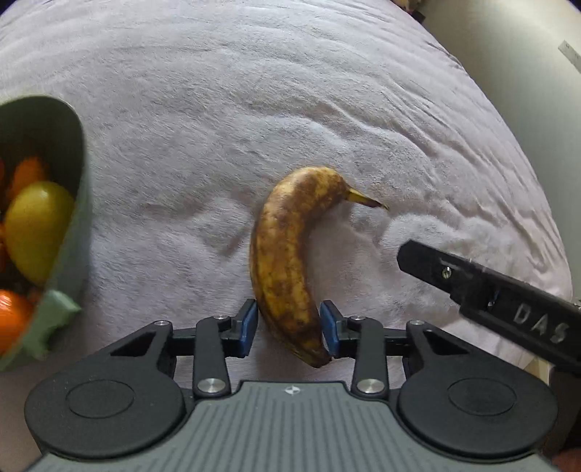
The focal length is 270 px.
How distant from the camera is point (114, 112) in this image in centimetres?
19.7

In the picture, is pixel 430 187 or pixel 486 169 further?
pixel 486 169

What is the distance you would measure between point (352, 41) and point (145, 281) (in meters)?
0.51

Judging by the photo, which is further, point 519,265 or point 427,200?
point 519,265

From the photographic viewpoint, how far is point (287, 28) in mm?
346

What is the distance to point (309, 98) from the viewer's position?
0.27m

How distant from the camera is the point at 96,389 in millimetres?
49

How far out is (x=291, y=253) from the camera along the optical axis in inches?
5.78

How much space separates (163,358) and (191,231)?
121 millimetres

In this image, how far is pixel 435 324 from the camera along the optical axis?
0.22 m

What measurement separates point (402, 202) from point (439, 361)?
0.21m

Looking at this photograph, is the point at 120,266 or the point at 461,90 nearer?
the point at 120,266

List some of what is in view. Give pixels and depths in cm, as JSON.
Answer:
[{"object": "overripe banana", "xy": [290, 254], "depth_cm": 14.7}, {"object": "smooth matt sage-green bowl", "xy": [78, 203], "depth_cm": 9.6}]

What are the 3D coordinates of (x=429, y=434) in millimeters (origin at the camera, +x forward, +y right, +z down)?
(40, 29, 40)

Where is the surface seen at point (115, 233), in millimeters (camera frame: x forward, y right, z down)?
(164, -125, -6)

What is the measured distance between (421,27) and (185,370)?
1.32 m

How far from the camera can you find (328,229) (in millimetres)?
217

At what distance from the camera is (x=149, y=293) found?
15.8 centimetres
